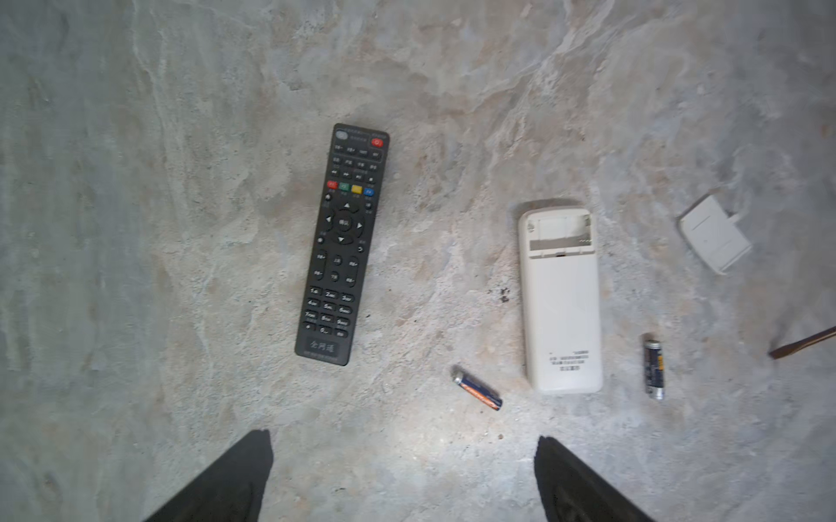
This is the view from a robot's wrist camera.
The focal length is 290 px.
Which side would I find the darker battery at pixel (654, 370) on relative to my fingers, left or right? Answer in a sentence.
The darker battery at pixel (654, 370) is positioned to the gripper's right.

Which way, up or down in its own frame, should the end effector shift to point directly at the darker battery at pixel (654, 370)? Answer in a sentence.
In the tool frame, the vertical direction toward the darker battery at pixel (654, 370) is down.

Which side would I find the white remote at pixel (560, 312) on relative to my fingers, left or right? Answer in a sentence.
The white remote at pixel (560, 312) is positioned to the gripper's right.

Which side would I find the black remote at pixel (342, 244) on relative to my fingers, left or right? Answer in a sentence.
The black remote at pixel (342, 244) is positioned to the gripper's left.

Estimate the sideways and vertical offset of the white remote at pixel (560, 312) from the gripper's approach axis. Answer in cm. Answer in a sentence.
In gripper coordinates, pointing the fingers straight at the white remote at pixel (560, 312) calls for a shift of 12.2 cm right and 3.4 cm down.

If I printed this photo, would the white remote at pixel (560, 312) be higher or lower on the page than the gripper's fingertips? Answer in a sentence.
The white remote at pixel (560, 312) is higher in the photo.

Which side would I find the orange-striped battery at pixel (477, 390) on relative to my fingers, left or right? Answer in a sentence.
The orange-striped battery at pixel (477, 390) is positioned to the gripper's right.

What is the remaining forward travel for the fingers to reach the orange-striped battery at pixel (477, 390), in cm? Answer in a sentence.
Along where the gripper points, the separation between its tips and the orange-striped battery at pixel (477, 390) is 11.0 cm.

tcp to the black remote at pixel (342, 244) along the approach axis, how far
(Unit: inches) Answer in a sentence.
The gripper's remaining advance to be level with the black remote at pixel (342, 244) is 6.2 in.

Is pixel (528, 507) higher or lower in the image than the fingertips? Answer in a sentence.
Pixel (528, 507) is lower in the image.

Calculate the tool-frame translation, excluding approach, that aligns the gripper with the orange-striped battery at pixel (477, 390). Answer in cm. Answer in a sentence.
The sideways and vertical offset from the gripper's axis to the orange-striped battery at pixel (477, 390) is 6.2 cm right and 9.4 cm down.

